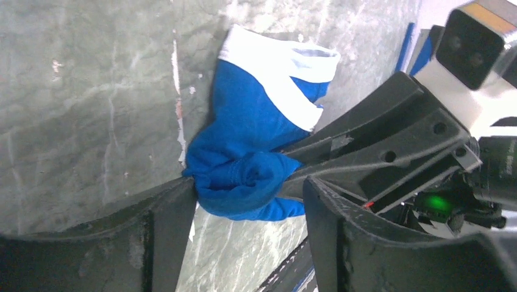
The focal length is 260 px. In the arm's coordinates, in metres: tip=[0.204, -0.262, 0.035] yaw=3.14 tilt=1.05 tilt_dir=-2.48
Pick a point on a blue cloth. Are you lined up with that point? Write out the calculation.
Blue cloth: at (238, 168)
Where the gripper would land if lowered vertically: (241, 176)
Offset right in the image ≈ -0.002 m
Offset up in the image ≈ 0.006 m
Image right, in the arm's axes = (cos(yaw), sin(yaw)) = (cos(3.14), sin(3.14)) = (-1.000, 0.002)
Image up, in the arm's axes = (-sin(yaw), cos(yaw)) = (-0.002, -1.000)
Move = offset right × image right + offset up × image up = -0.002 × (-1.000, 0.002) + 0.006 × (-0.002, -1.000) = (0.002, -0.006) m
New position = tip + move = (0.204, -0.262) + (0.002, -0.006) = (0.206, -0.268) m
Length of the move = √(0.002² + (-0.006)²) = 0.006 m
Lined up (within 0.02 m)? 0.006 < 0.02, so yes
